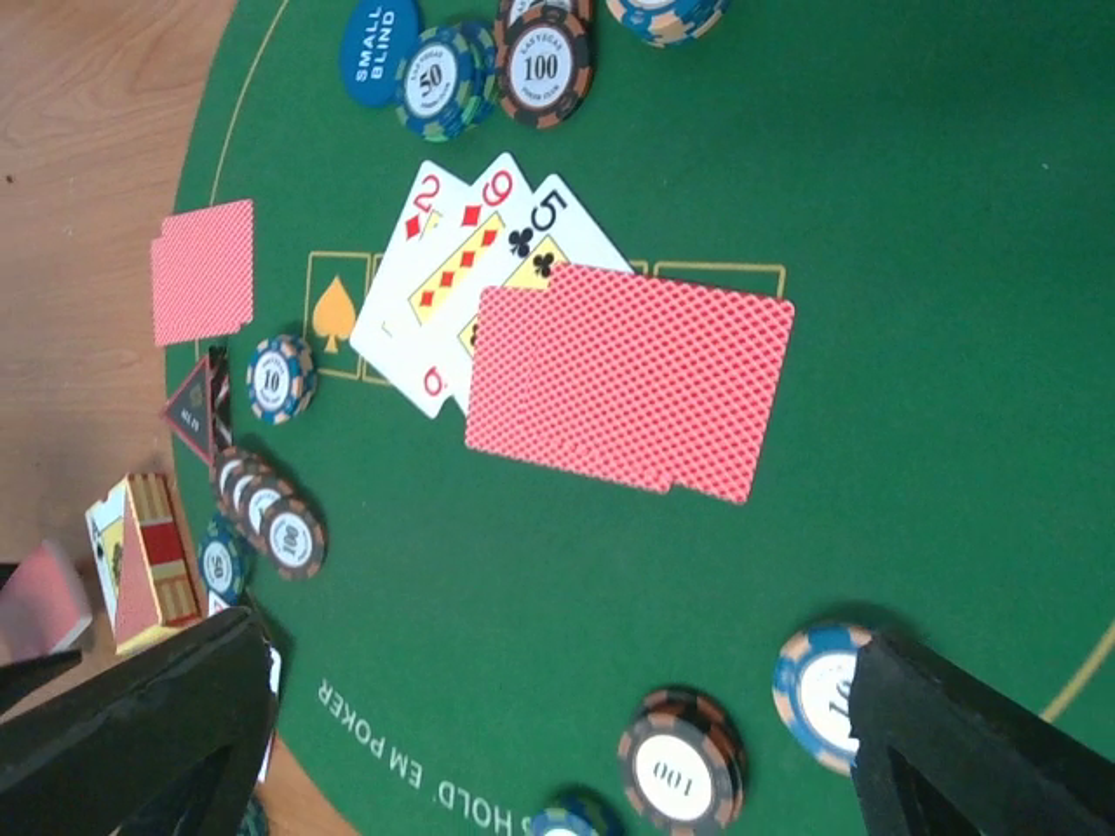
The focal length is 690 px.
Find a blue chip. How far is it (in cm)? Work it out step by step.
Location: (814, 671)
Edge pixels: (811, 753), (825, 626)
Size in the image = √((825 - 811)² + (753 - 626)²) = 128 px
Physical size ≈ 3.7 cm
Depth = focal length × physical size / size in the image = 690 × 3.7 / 128 = 19.9 cm
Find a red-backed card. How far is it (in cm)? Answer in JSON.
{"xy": [506, 404], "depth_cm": 25.9}
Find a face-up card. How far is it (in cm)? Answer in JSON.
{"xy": [551, 234], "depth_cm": 24.7}
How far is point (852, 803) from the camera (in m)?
0.20
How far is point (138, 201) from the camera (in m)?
0.41
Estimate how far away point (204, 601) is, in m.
0.38
